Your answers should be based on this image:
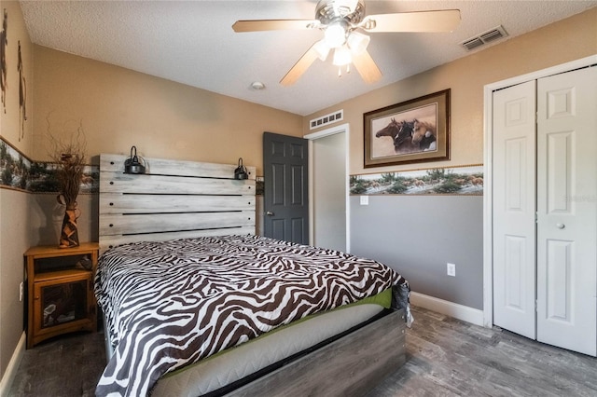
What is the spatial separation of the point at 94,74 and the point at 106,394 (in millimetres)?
2842

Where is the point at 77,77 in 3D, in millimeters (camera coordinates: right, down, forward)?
(-2069, -1133, 2512)

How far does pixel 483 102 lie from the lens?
2418 mm

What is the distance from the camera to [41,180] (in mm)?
2324

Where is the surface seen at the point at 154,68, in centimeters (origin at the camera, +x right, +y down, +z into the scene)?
(-148, -134, 275)

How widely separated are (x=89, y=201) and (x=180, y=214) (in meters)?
0.82

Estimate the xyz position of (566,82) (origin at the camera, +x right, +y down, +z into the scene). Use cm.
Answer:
(202, -87, 202)

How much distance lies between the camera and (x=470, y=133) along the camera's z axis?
8.22 feet

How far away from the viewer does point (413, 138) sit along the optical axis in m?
2.92

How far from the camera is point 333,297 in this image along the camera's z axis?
1.40m

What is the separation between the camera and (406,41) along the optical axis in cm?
228

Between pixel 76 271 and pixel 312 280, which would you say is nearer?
pixel 312 280

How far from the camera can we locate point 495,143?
7.77ft

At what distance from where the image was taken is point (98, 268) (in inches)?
86.8

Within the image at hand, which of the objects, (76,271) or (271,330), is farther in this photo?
(76,271)

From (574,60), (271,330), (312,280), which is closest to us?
(271,330)

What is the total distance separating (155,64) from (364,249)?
10.2 feet

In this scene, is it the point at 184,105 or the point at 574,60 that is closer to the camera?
the point at 574,60

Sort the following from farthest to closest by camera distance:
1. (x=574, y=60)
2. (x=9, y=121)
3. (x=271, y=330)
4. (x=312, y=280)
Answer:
(x=574, y=60), (x=9, y=121), (x=312, y=280), (x=271, y=330)

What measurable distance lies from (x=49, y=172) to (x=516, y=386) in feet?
12.6

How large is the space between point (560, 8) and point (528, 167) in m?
1.13

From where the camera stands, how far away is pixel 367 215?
3.37m

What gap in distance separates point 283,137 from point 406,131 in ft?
5.56
